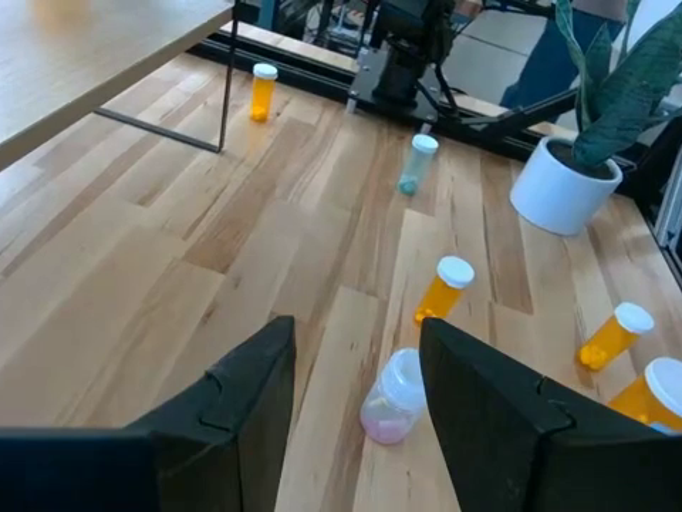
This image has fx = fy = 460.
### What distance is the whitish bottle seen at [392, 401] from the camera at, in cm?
26.5 cm

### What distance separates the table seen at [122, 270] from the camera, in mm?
338 mm

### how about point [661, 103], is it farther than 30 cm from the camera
Yes

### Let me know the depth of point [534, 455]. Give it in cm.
6.1 cm

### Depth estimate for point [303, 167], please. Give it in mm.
505 mm

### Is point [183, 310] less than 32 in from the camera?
Yes

